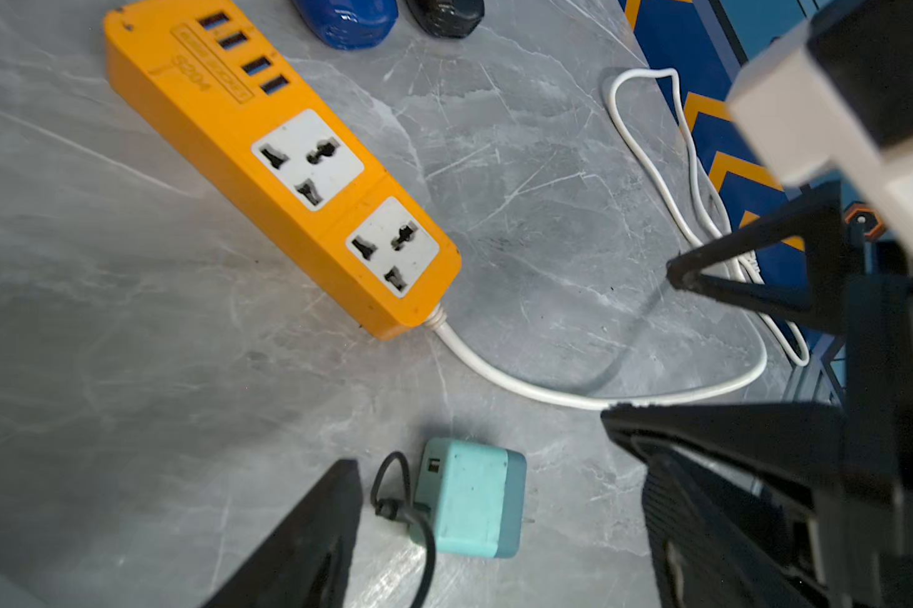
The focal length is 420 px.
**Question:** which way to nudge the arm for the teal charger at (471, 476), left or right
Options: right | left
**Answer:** left

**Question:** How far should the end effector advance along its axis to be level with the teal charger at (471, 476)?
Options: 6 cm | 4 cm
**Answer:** 6 cm

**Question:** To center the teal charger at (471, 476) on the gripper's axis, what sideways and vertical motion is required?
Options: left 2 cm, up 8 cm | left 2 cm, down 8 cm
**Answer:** left 2 cm, down 8 cm

